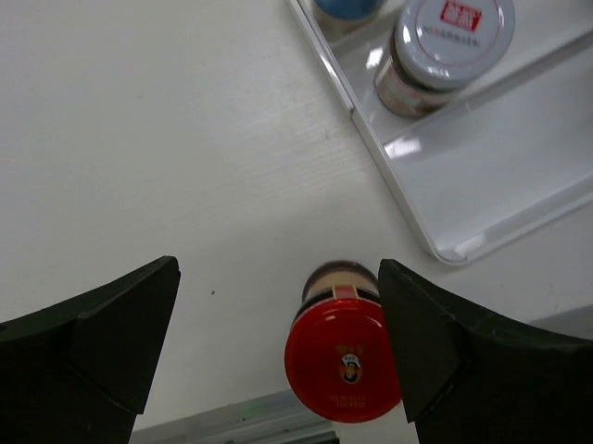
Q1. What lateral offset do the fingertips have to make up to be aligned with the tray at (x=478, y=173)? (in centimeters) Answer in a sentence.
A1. To be in line with the tray at (x=478, y=173), the fingertips should slide 15.7 cm to the right.

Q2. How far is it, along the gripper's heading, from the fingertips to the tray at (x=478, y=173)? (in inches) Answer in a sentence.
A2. In the pointing direction, the distance still to close between the jaws and the tray at (x=478, y=173) is 5.4 in.

